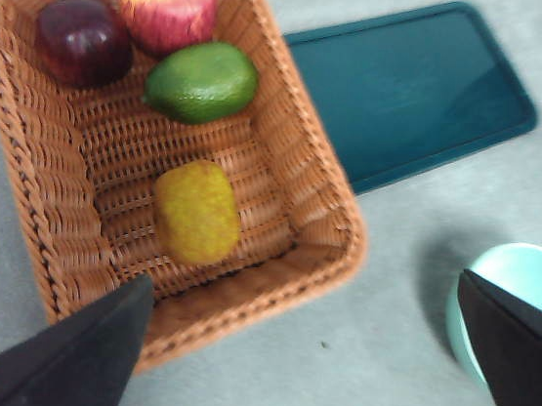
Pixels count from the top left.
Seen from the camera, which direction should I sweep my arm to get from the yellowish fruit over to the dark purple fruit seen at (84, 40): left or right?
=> Left
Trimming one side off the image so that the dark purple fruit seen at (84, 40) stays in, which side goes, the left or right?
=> Right
